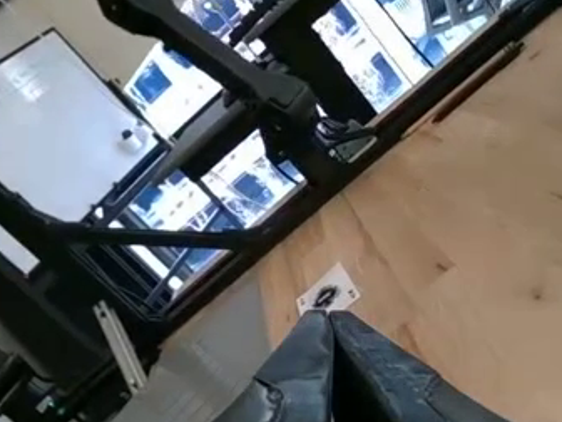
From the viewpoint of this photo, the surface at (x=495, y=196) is 46.1 centimeters away.
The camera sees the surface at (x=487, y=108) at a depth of 62.2 centimeters.
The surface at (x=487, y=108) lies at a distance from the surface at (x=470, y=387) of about 39.8 centimeters.
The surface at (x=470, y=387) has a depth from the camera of 31.4 centimeters.
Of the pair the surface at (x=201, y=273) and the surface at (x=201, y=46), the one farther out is the surface at (x=201, y=273).
